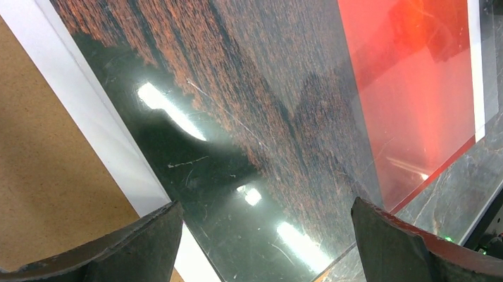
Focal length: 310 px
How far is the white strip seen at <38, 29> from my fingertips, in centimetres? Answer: 11.4 centimeters, roughly.
